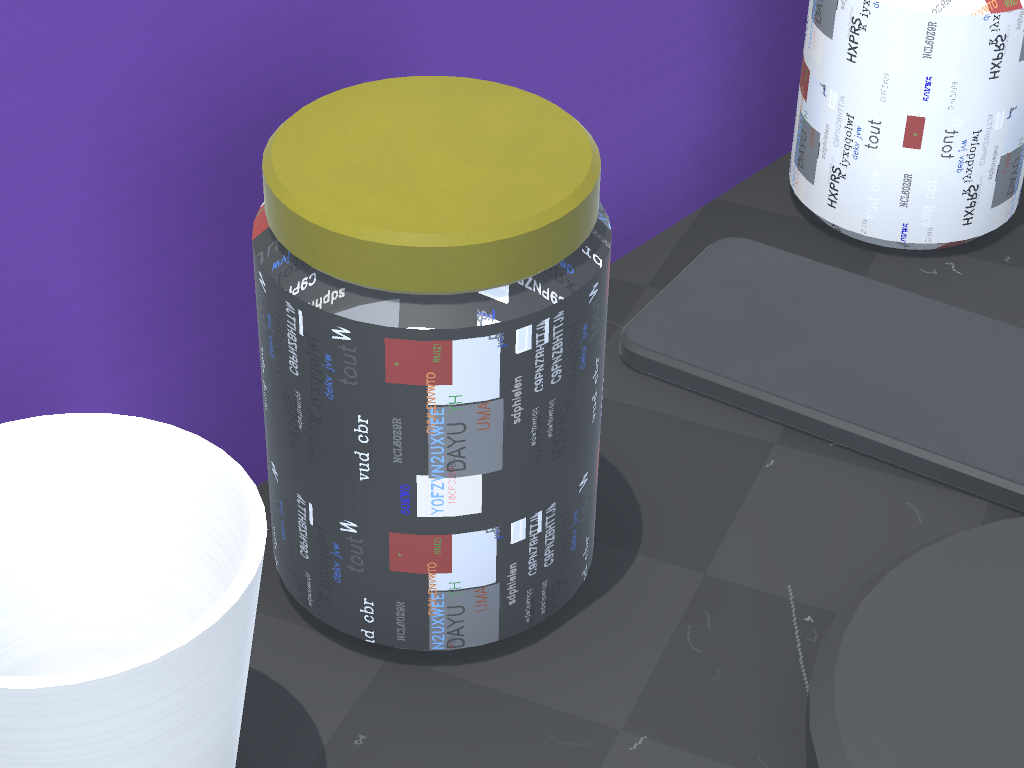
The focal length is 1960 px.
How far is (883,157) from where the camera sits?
59.5 cm

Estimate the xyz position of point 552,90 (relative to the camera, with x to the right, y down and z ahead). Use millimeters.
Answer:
(11, -82, 545)

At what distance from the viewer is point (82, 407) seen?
1.486 feet

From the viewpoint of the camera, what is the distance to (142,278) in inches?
17.75

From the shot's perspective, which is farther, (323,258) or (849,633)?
(849,633)

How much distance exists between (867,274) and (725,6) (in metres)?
0.093

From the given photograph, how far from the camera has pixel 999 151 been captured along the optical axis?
0.597m

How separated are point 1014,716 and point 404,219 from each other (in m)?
0.171

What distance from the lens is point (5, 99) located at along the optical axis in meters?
0.399

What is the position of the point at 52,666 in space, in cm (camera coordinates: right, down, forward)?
(-10.2, 6.2, 43.3)

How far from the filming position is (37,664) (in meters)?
0.431

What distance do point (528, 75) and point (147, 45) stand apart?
0.139 metres

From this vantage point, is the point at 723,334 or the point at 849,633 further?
the point at 723,334

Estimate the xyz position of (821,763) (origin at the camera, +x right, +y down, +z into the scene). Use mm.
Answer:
(67, 82, 421)

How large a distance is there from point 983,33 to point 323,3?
21.1 centimetres

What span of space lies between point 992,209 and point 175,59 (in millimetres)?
287

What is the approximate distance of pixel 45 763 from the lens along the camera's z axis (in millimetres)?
362

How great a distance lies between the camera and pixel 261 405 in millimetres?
503

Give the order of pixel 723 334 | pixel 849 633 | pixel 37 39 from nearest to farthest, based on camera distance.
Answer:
pixel 37 39
pixel 849 633
pixel 723 334

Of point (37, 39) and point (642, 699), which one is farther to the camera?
point (642, 699)

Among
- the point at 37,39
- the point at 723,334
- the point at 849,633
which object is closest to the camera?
the point at 37,39

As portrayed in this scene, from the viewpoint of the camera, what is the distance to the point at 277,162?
1.376ft
